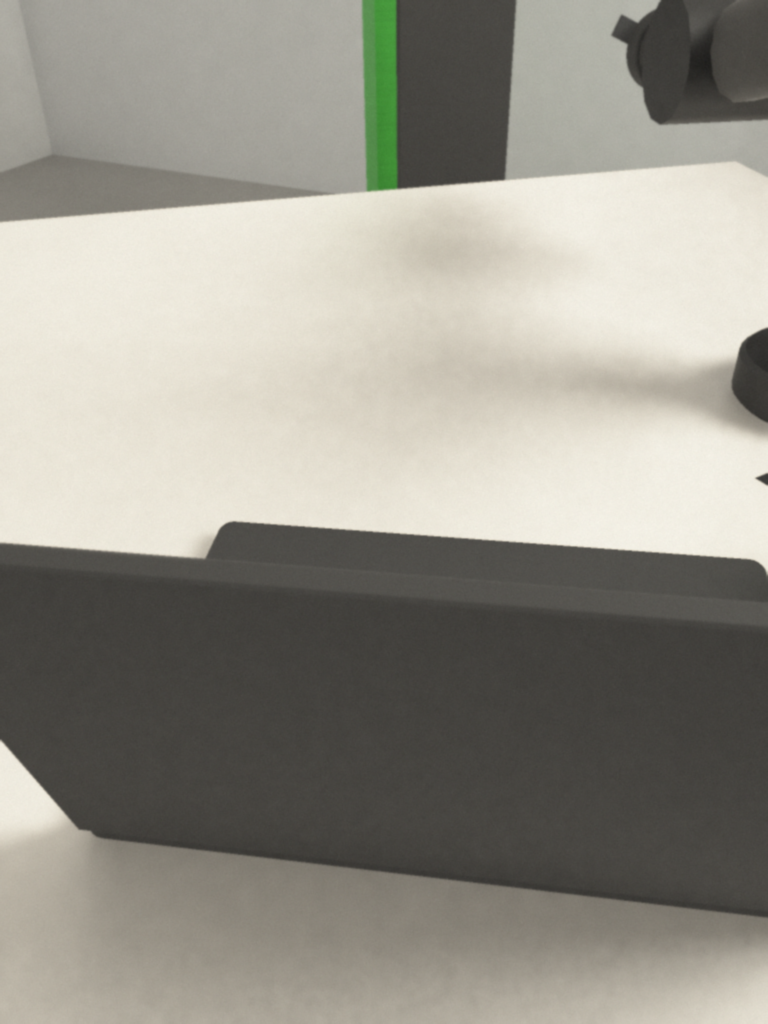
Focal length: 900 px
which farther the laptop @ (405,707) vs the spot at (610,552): spot at (610,552)
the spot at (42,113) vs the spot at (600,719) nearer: spot at (600,719)
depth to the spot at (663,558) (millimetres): 503
